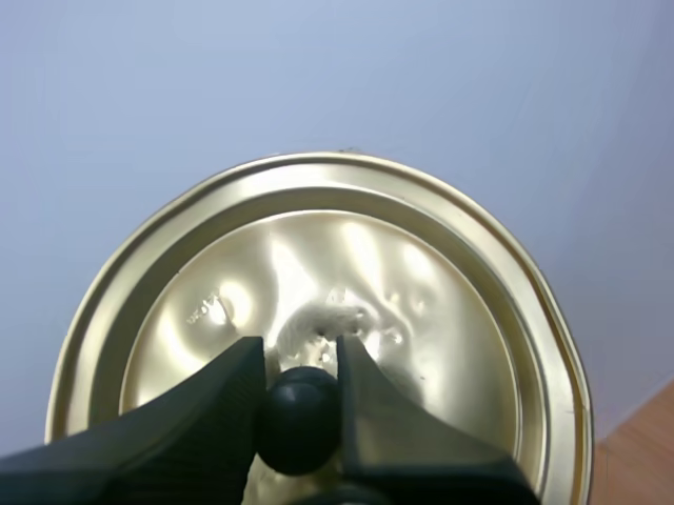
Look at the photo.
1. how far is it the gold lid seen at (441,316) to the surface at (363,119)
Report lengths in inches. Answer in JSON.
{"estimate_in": 10.4}
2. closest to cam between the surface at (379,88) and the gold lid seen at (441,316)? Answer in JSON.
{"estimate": "gold lid seen at (441,316)"}
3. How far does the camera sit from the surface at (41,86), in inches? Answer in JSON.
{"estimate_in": 13.7}
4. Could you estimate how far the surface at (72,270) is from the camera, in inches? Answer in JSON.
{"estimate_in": 14.8}
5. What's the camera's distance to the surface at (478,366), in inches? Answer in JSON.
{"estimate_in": 5.7}
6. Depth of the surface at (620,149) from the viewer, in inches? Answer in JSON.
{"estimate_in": 16.2}
